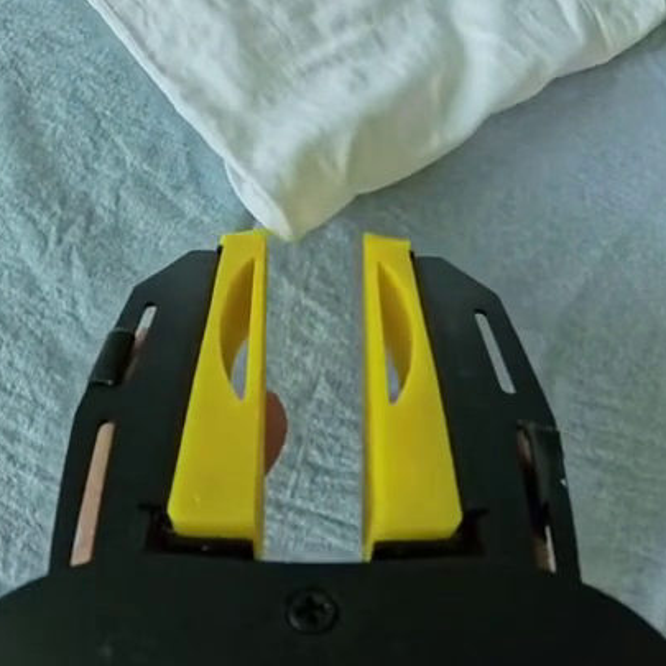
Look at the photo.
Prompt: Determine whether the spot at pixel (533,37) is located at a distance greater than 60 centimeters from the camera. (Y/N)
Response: N

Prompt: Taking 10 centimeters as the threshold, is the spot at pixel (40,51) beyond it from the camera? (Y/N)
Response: Y

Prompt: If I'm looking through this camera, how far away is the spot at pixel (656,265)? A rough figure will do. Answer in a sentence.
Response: The range from the camera to the spot at pixel (656,265) is 29 centimeters.

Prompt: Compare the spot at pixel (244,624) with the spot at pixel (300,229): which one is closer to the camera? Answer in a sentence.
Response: Of the spot at pixel (244,624) and the spot at pixel (300,229), the shallower in depth is the spot at pixel (244,624).

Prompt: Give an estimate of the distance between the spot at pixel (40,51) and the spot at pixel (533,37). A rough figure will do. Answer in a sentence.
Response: The straight-line distance between the spot at pixel (40,51) and the spot at pixel (533,37) is 38 centimeters.

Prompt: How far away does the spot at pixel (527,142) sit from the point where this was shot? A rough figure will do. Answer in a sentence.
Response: The depth of the spot at pixel (527,142) is 29 centimeters.

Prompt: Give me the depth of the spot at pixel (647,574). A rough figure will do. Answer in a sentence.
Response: The spot at pixel (647,574) has a depth from the camera of 25 centimeters.

